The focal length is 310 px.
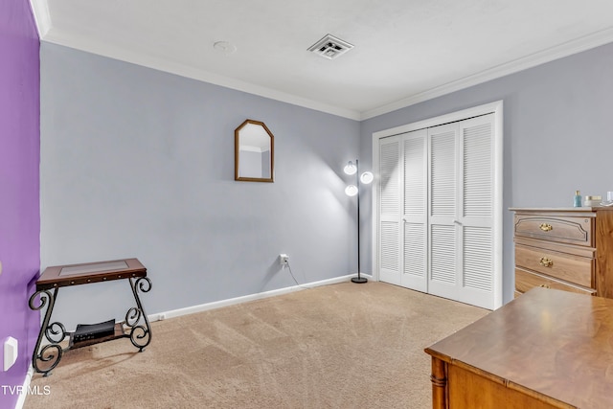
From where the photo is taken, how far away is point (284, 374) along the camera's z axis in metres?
1.98

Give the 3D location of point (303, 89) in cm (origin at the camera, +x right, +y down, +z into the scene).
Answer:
(-4, -137, 364)

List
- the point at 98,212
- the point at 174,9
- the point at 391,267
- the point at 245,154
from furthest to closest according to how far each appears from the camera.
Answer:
the point at 391,267 → the point at 245,154 → the point at 98,212 → the point at 174,9

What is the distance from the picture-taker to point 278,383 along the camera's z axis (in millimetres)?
1872

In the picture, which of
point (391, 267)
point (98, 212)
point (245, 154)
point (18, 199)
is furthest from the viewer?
point (391, 267)

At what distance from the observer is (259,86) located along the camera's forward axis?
11.5 ft

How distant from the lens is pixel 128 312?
246 centimetres

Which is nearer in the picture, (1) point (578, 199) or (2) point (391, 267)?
(1) point (578, 199)

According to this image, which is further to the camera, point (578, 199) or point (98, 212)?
point (98, 212)

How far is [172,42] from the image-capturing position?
2578 mm

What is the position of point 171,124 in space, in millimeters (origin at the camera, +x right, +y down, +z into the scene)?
(-1296, -775, 2945)

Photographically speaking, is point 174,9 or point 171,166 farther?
point 171,166

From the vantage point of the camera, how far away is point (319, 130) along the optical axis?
13.5ft

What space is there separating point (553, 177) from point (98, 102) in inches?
157

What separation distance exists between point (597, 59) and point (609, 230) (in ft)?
5.47

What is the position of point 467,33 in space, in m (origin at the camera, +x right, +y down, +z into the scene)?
(1.29, -1.37, 2.45)

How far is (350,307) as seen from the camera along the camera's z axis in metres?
3.22

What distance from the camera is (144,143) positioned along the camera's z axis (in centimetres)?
280

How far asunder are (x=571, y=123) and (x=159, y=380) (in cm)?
371

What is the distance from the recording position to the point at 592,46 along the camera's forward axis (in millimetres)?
2496

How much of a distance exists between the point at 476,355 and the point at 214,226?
9.37 ft

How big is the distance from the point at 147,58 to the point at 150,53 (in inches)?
3.1

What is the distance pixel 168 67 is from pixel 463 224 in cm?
343
